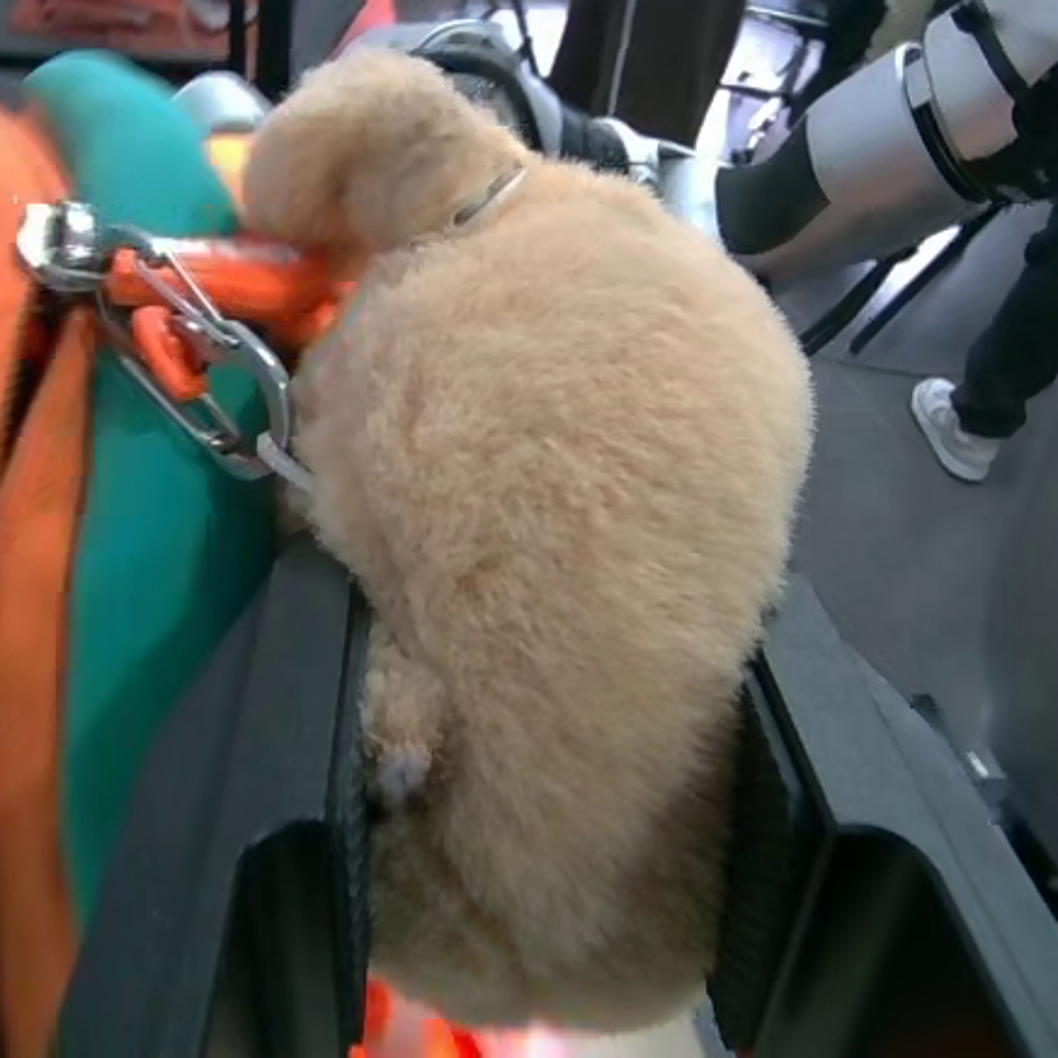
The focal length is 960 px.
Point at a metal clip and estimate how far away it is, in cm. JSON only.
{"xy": [69, 251], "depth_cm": 9.4}
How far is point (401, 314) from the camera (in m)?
0.084
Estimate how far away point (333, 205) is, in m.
0.098
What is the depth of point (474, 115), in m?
0.094
